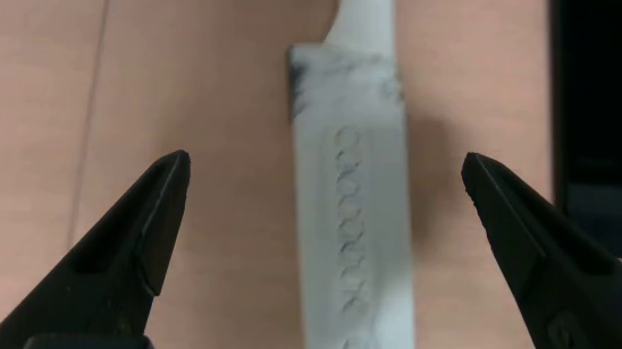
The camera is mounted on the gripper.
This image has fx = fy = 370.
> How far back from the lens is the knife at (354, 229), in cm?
15.8
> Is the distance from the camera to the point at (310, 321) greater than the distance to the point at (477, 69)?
no
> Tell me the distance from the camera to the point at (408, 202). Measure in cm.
17.3
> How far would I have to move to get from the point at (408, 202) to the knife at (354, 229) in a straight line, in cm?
3.2
